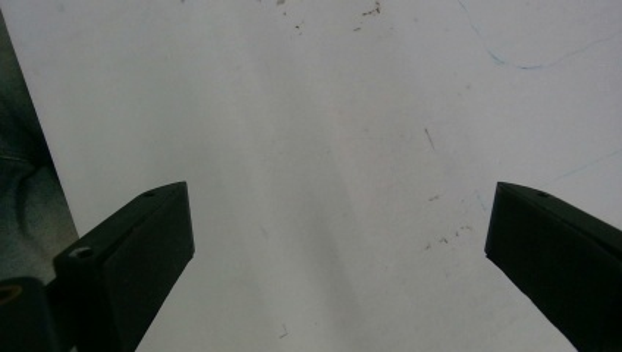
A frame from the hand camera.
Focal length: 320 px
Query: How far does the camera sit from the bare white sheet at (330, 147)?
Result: 20.9 centimetres
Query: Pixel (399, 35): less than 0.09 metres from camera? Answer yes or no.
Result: no
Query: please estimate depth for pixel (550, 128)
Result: 21.0 centimetres
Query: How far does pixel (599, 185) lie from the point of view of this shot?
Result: 20.5 centimetres
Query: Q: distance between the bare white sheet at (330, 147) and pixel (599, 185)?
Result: 17.6 centimetres
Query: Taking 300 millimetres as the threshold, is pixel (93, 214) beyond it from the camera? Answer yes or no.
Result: no
